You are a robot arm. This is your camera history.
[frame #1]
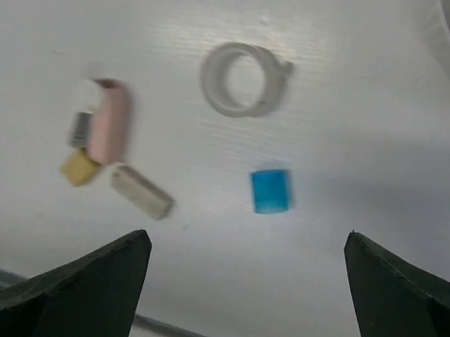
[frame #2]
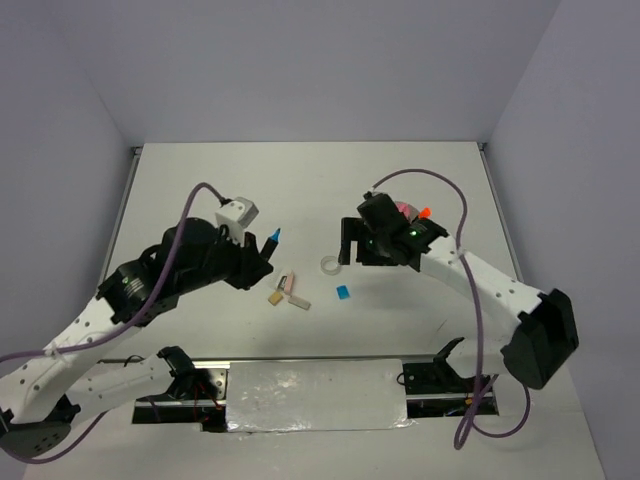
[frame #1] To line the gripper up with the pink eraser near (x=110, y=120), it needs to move 110mm to the left.
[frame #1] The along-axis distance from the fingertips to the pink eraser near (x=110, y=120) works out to 143mm.
